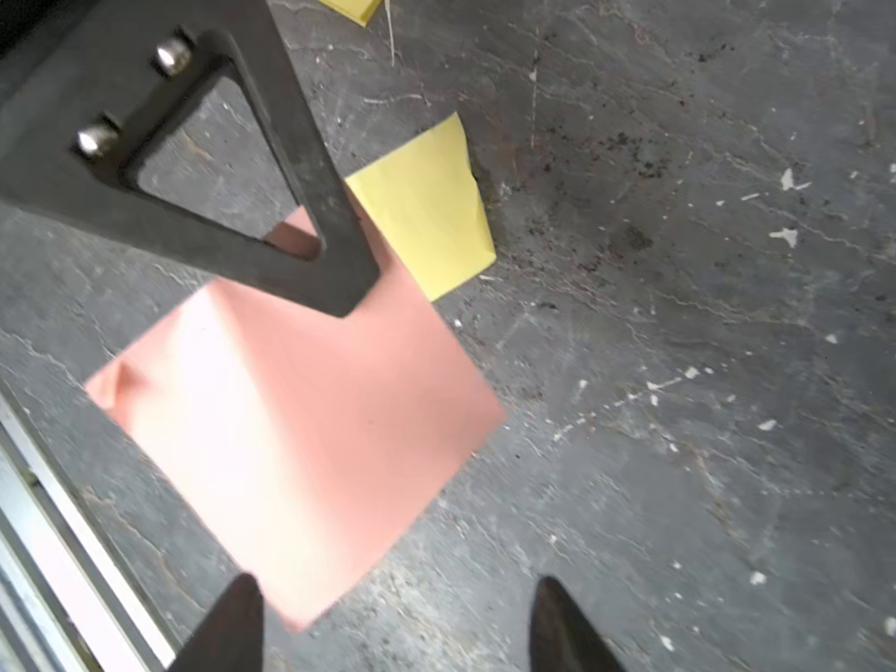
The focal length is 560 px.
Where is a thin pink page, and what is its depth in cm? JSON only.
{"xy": [306, 420], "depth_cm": 13.8}
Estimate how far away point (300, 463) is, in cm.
13.8
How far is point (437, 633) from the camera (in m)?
0.272
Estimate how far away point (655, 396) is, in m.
0.262
